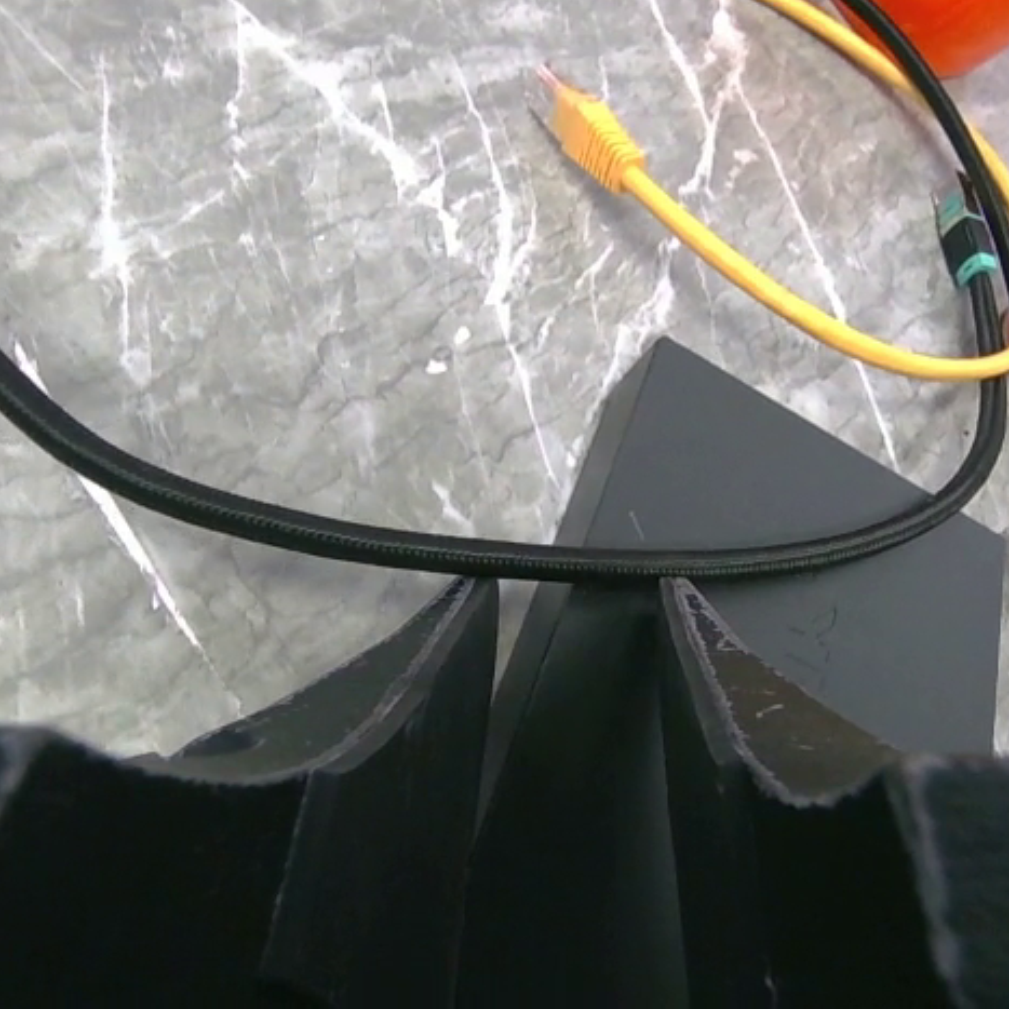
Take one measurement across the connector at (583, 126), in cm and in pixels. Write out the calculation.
Real size ≈ 1.6 cm
Endpoints: (561, 149), (606, 104)
Apparent size = √((606 − 561)² + (149 − 104)²) = 64 px
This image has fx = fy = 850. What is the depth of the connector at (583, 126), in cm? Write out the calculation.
Distance from the camera = focal length × real size / apparent size = 850 × 1.6 / 64 = 21.2 cm
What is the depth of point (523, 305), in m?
0.200
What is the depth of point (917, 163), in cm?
30.0
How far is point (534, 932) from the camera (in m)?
0.125
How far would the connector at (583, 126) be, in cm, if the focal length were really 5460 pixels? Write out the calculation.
Distance from the camera = focal length × real size / apparent size = 5460 × 1.6 / 64 = 136.5 cm
